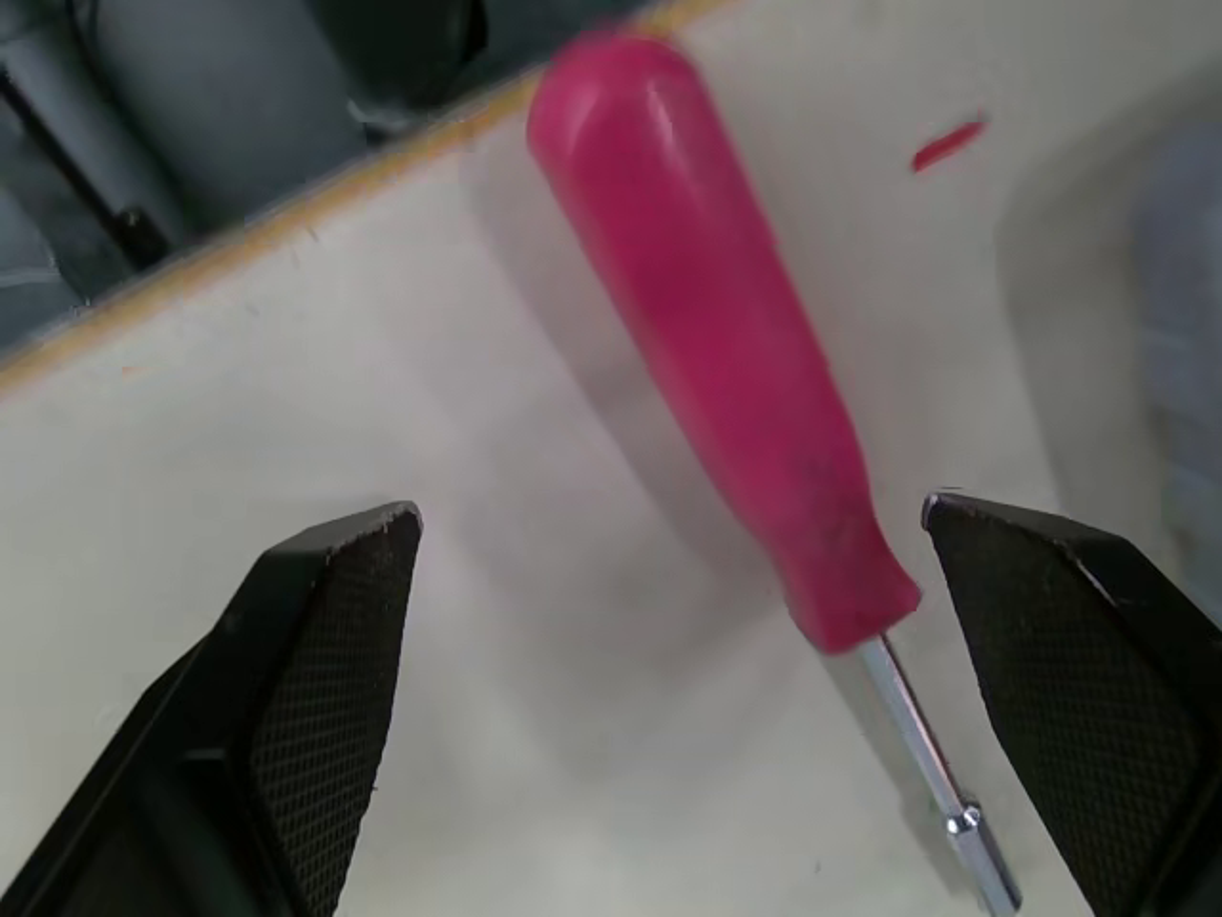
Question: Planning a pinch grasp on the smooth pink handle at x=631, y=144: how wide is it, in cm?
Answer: about 2.0 cm

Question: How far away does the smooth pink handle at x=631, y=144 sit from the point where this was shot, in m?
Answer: about 0.079 m

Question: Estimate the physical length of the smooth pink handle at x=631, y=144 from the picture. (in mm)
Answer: about 85 mm

